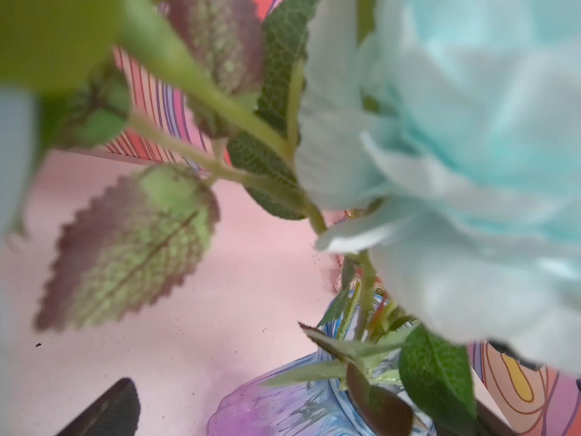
please estimate depth for the green leaf located at [449, 379]
Answer:
From the lens, the green leaf located at [449, 379] is about 84 millimetres away.
Checking alignment with the green leaf located at [449, 379]: does the arm go left or right?
Answer:
Measured against the claw, the green leaf located at [449, 379] lies right.
Looking at the wrist camera feed, what's the up/down separation between the green leaf located at [449, 379] and the gripper's pointing line?
Answer:
The up/down offset of the green leaf located at [449, 379] from the tool axis, in the gripper's frame, is 14 millimetres up.
